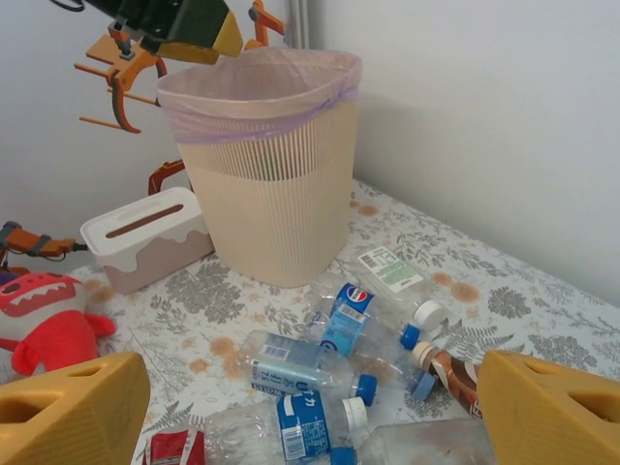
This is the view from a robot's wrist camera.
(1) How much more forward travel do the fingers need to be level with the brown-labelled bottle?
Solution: The brown-labelled bottle is 23.7 cm ahead.
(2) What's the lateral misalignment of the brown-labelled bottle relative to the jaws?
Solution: Roughly 16.1 cm to the right for the brown-labelled bottle.
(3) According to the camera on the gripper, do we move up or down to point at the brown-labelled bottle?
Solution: I'd say down.
